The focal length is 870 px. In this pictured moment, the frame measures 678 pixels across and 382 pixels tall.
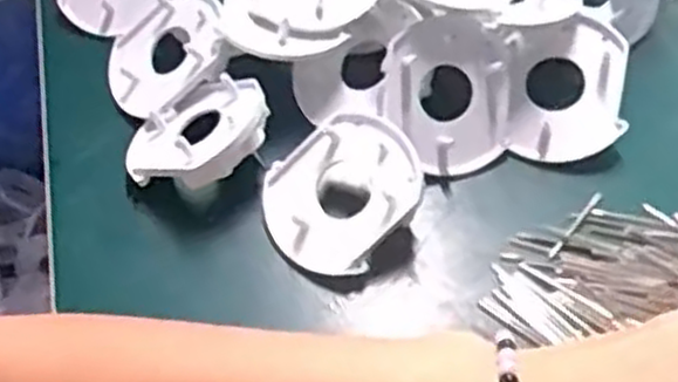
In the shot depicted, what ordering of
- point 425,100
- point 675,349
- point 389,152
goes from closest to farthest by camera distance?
point 675,349 → point 389,152 → point 425,100

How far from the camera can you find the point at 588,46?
1.369 feet

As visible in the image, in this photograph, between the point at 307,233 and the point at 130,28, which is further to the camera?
the point at 130,28

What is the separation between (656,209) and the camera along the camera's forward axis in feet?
1.29

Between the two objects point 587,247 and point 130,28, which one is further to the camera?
point 130,28

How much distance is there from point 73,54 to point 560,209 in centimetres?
26.4

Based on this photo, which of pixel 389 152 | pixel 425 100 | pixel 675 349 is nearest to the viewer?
pixel 675 349

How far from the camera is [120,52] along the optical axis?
44.1 cm

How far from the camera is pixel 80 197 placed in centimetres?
40.6

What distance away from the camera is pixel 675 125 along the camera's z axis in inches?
17.04

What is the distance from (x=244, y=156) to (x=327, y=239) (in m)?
0.05

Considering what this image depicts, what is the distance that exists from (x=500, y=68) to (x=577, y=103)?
4.0cm

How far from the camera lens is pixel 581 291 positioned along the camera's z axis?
37.2cm

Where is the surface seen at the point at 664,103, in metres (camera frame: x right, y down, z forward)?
(0.156, -0.043, 0.440)

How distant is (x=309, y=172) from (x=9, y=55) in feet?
1.48

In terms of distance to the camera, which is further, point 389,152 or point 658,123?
point 658,123

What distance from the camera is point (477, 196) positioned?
0.40 meters

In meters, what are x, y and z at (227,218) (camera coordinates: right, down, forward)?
(-0.050, 0.012, 0.392)

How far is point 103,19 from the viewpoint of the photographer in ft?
1.51

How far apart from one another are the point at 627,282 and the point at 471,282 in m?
0.06

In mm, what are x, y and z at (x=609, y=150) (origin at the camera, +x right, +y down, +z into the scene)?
(121, -19, 410)

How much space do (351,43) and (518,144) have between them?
90 millimetres

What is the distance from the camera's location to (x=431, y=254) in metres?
0.39
